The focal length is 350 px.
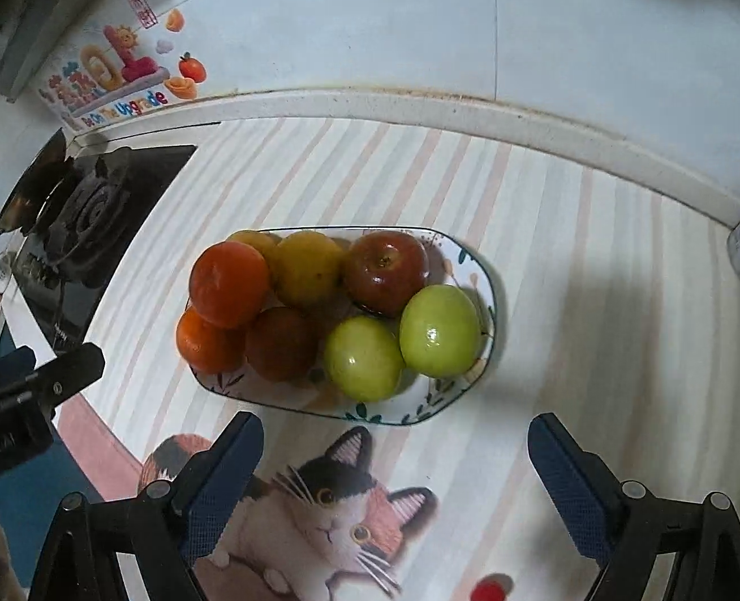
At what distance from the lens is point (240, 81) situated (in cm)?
41.9

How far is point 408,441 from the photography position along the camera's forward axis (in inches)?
9.65

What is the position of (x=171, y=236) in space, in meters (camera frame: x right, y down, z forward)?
(-0.264, -0.088, 0.406)

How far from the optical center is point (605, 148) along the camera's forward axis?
0.917 ft

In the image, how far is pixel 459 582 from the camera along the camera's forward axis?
0.190 m

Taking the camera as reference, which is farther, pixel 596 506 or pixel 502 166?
pixel 502 166

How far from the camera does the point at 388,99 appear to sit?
0.361 meters

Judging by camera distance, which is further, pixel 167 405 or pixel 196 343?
pixel 167 405

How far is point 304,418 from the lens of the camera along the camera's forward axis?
0.886 ft

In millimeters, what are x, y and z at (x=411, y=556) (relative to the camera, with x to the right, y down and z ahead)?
(28, 188, 207)

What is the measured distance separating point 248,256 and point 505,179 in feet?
0.839

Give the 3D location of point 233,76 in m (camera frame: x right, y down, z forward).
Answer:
(-0.206, -0.331, 0.411)

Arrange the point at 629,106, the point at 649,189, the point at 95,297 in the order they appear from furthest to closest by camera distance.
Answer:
the point at 95,297 > the point at 649,189 > the point at 629,106

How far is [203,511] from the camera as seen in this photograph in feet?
0.231

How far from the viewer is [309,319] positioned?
263 millimetres

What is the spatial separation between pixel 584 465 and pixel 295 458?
23.4 cm

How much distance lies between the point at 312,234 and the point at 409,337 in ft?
0.370

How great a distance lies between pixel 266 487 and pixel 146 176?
1.776 ft

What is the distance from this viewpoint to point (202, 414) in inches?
11.50

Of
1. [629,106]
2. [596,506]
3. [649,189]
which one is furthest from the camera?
[649,189]

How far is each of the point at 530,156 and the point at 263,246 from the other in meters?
0.287

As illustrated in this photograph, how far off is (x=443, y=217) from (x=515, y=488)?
242mm
